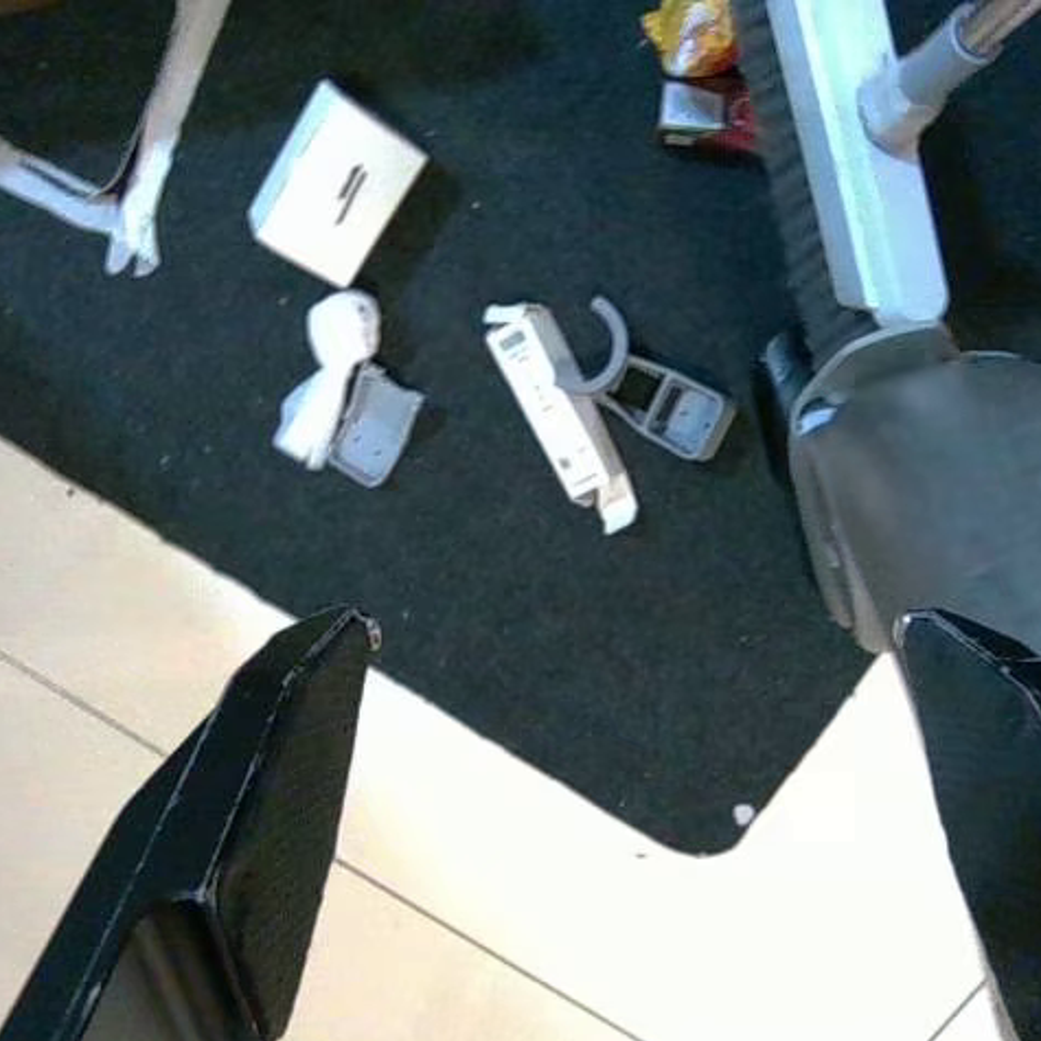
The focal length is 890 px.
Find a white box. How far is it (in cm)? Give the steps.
Position in the image: (338, 182)
Edge pixels: (287, 259), (376, 118)
Span in pixels = √((376 − 287)² + (259 − 118)²) = 167 px
Real span ≈ 10.3 cm
Depth = focal length × real span ÷ span in pixels = 890 × 10.3 ÷ 167 = 54.9 cm
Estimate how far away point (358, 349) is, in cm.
60.7
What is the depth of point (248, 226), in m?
0.621
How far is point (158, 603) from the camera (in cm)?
70.9
